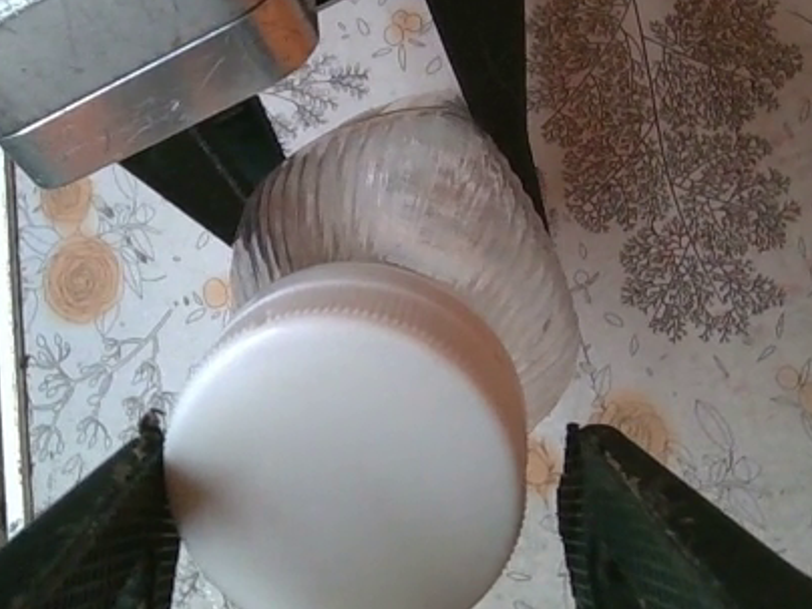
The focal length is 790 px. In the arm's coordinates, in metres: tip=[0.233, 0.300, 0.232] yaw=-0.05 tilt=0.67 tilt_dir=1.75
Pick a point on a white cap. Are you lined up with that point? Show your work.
White cap: at (344, 449)
Spot straight below the gripper: (375, 468)
Offset right in the picture ≈ 0.001 m
Offset up in the picture ≈ 0.004 m
Picture right, in the arm's axes = (cos(yaw), sin(yaw)) = (cos(-0.05), sin(-0.05)) = (0.999, -0.050)
Picture up, in the arm's axes = (-sin(yaw), cos(yaw)) = (0.050, 0.999)
Move = offset right * picture right + offset up * picture up = 0.001 * (0.999, -0.050) + 0.004 * (0.050, 0.999) = (0.001, 0.004) m
Goal = tip + move = (0.233, 0.300) + (0.001, 0.004) = (0.234, 0.304) m
Length of the move = sqrt(0.001^2 + 0.004^2) = 0.004 m
Lined up (within 0.02 m)? 0.004 < 0.02, so yes
